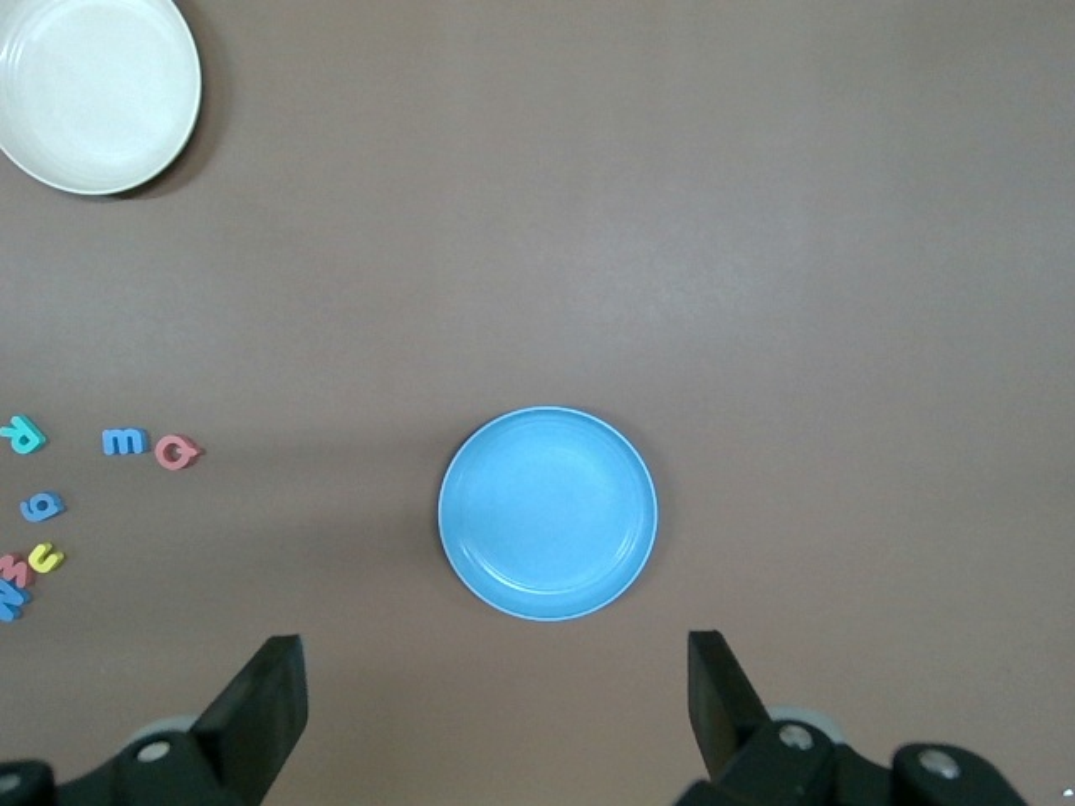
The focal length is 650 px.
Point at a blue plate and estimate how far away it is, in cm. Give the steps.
Position in the image: (546, 494)
Edge pixels: (471, 437), (624, 590)
Size in pixels = sqrt((624 - 471)^2 + (590 - 437)^2) = 216 px
Actual size: about 19.7 cm
Distance = focal length * actual size / size in pixels = 650 * 19.7 / 216 = 59.3 cm
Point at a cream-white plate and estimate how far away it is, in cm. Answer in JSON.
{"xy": [98, 74], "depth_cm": 57.3}
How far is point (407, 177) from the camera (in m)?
0.581
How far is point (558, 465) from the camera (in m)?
0.597
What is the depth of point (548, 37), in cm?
56.8
